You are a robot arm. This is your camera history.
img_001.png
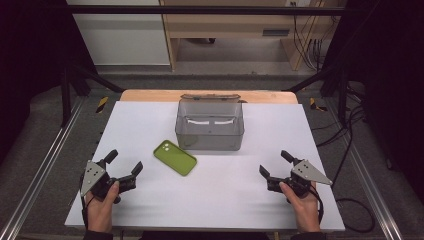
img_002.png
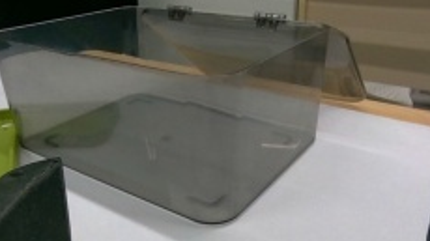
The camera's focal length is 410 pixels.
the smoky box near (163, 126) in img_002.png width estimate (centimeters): 25.5
